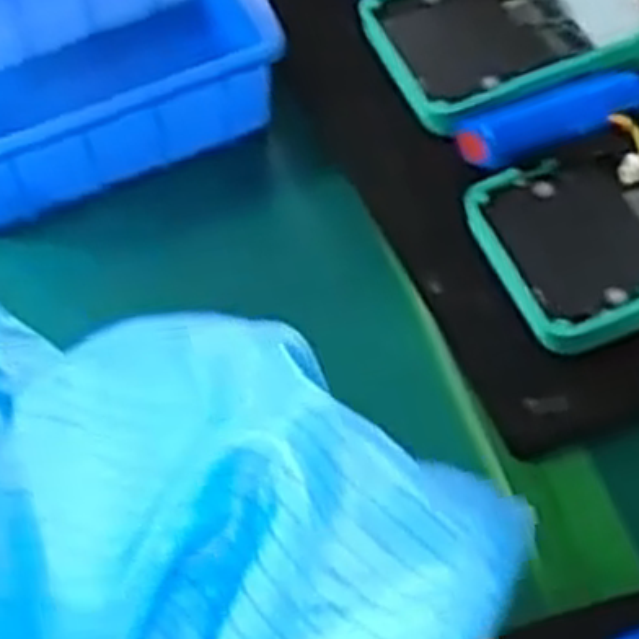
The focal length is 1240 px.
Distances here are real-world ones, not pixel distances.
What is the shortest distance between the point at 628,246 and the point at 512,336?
52mm

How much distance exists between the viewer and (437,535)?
24.3 centimetres

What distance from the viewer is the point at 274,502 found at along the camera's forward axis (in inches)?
9.03

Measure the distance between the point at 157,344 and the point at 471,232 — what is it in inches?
8.16

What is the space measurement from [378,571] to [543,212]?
0.246 metres

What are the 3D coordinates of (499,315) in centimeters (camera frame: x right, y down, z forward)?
(6.5, -0.1, 44.4)

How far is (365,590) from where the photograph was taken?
0.765 ft

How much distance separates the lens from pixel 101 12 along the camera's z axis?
0.530 meters

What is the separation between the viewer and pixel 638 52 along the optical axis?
49.2 centimetres

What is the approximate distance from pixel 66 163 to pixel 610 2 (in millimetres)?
234

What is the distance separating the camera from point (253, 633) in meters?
0.223

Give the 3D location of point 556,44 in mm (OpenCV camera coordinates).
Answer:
(97, -112, 508)

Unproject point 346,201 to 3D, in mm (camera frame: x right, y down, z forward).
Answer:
(11, -47, 493)

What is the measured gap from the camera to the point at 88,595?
22.8 cm

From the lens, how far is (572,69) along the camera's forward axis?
0.479m

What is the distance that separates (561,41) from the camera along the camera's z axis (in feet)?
1.664

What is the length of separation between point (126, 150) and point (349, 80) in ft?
0.400
